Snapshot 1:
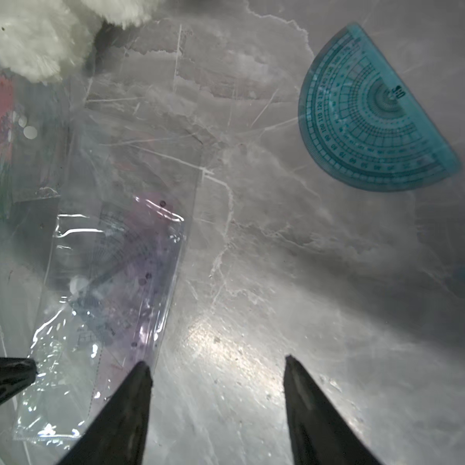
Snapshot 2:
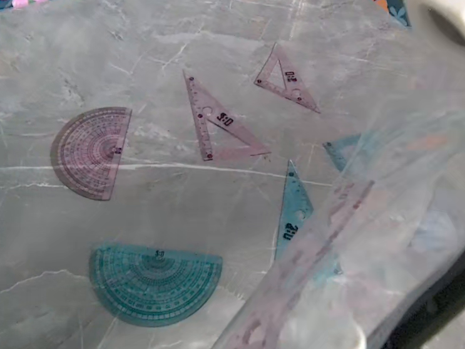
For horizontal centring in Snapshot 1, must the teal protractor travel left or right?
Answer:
left
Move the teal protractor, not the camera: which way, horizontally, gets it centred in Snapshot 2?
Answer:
right
